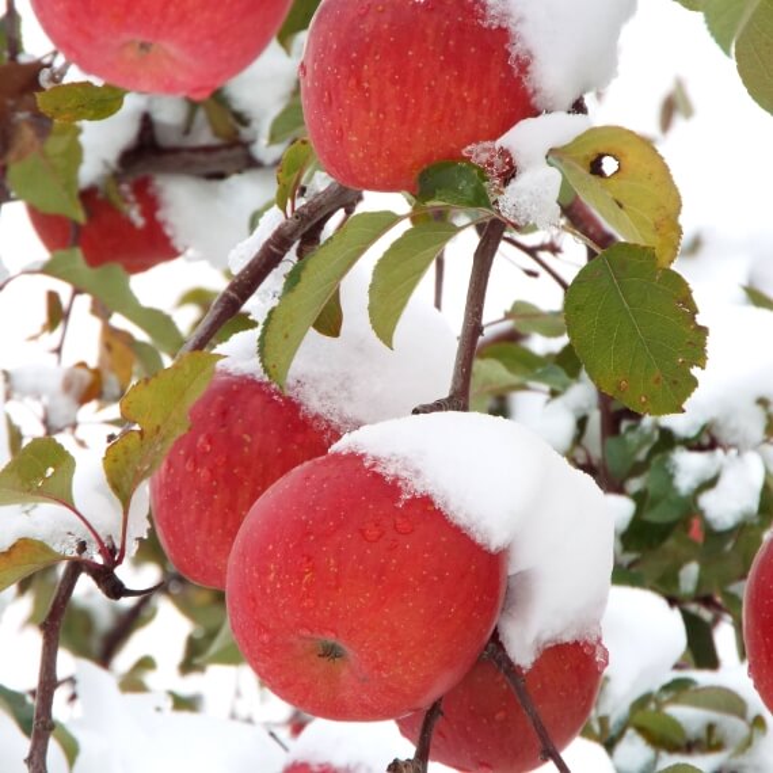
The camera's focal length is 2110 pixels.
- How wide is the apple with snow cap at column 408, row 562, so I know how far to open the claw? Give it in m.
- 0.080 meters.
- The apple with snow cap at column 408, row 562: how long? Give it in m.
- 0.116 meters.
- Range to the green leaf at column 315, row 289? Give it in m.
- 0.674 meters.
